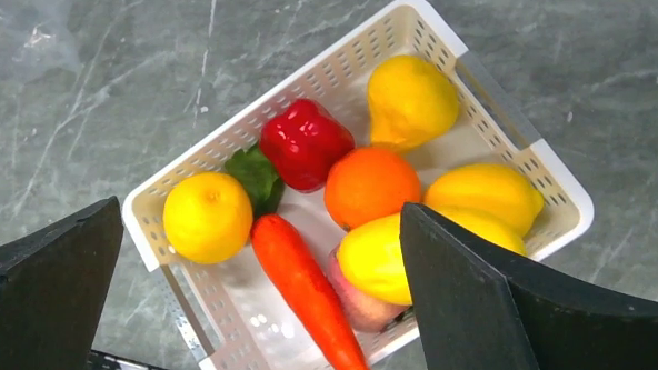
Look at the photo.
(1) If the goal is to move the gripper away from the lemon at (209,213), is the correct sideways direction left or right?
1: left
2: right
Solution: 2
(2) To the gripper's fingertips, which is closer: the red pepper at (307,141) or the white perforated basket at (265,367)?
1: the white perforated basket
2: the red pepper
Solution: 2
